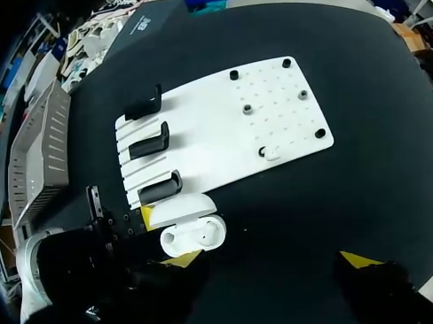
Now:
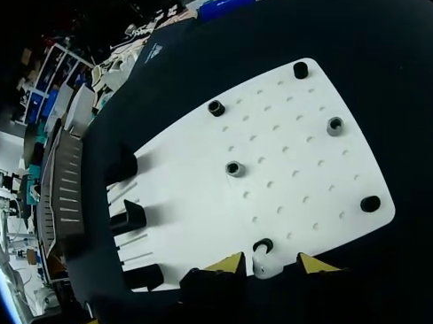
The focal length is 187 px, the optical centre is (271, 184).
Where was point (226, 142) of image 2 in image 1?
[239, 95]
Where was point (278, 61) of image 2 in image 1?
[271, 54]
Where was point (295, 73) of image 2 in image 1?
[283, 64]
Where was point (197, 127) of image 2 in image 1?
[217, 84]
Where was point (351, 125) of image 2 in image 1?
[311, 95]
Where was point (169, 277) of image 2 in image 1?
[183, 189]
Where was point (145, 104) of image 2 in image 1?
[160, 64]
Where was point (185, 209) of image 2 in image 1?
[207, 133]
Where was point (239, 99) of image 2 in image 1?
[247, 72]
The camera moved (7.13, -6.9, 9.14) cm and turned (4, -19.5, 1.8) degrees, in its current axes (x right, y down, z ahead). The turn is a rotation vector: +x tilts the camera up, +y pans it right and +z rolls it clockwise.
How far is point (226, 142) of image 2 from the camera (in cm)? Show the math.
Same point in image 1: (239, 95)
Lens distortion: too large to triangulate
Depth by eye ~ 14.9 cm
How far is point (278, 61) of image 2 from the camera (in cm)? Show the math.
Same point in image 1: (271, 54)
Lens distortion: too large to triangulate
Depth by eye ~ 15.9 cm
